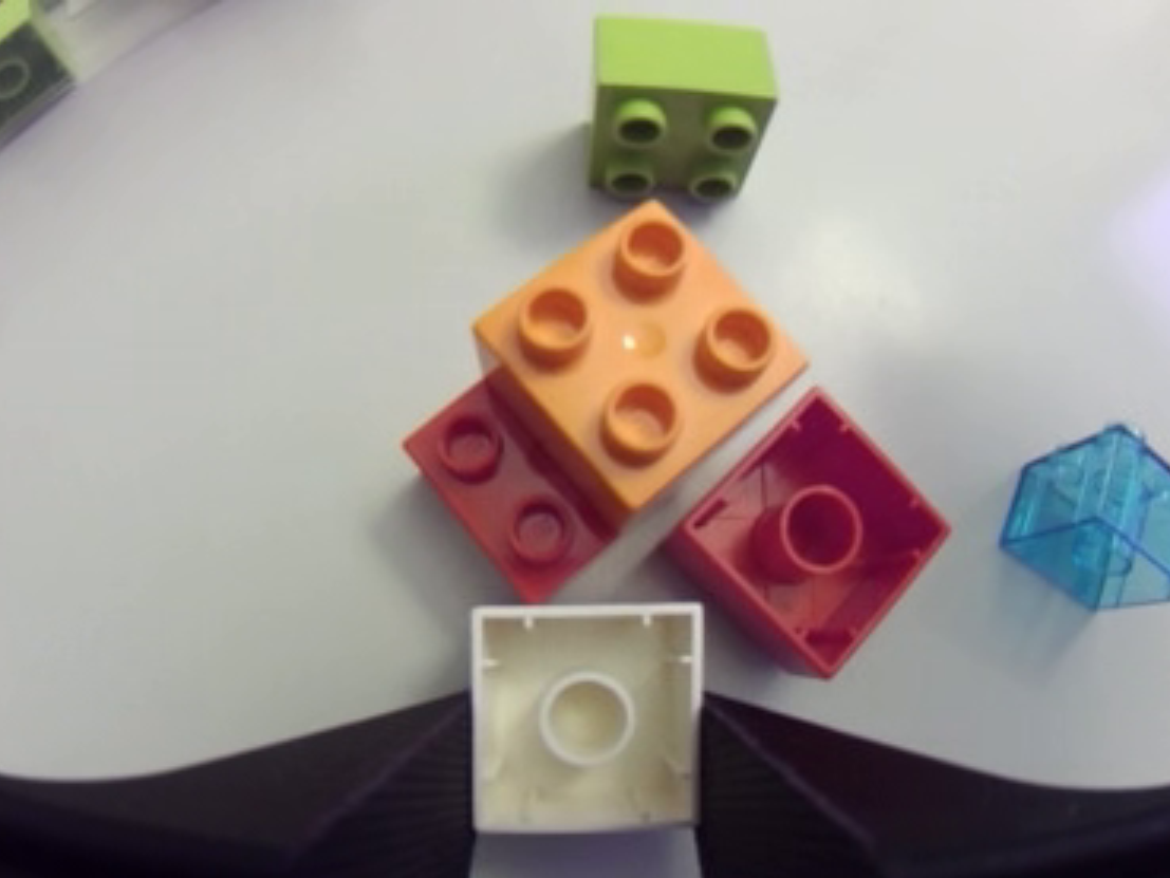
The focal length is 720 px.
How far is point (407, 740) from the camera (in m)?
0.072
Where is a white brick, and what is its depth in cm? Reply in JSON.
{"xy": [588, 721], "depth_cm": 9.6}
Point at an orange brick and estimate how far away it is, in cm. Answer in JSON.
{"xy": [645, 343], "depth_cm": 8.7}
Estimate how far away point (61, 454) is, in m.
0.120
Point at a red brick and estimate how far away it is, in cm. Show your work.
Location: (496, 489)
Endpoints: (437, 415), (575, 573)
Size in pixels = √((575 − 437)² + (573 − 415)²) = 210 px
Physical size ≈ 3.0 cm
Depth = focal length × physical size ÷ size in pixels = 720 × 3.0 ÷ 210 = 10.3 cm
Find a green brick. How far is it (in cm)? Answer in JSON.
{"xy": [680, 106], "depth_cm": 10.8}
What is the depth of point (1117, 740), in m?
0.119
